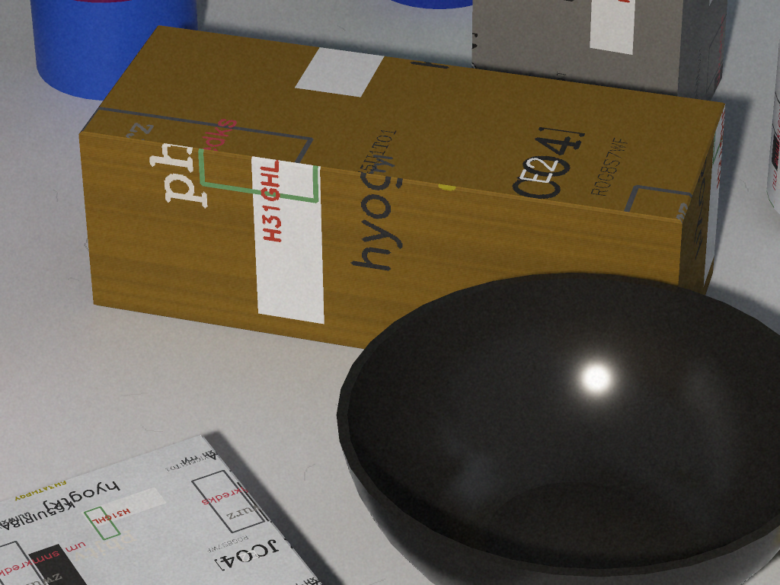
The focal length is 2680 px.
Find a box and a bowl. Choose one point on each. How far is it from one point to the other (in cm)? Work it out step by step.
Box: at (378, 184), depth ≈ 80.2 cm
Bowl: at (570, 434), depth ≈ 78.7 cm
Gap in the image plane ≈ 9.3 cm
Depth gap = 80.2 - 78.7 = 1.5 cm
Straight-line distance = sqrt(gap in the image plane^2 + depth gap^2) = sqrt(9.3^2 + 1.5^2) = 9.4 cm
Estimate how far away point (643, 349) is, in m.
0.786
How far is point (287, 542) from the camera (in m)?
0.723
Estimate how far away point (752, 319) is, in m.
0.766
